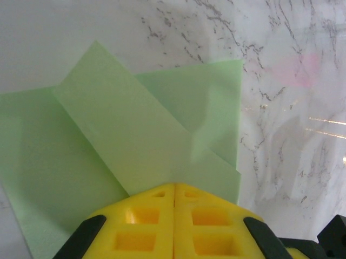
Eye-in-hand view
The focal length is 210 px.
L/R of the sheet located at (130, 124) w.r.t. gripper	Left
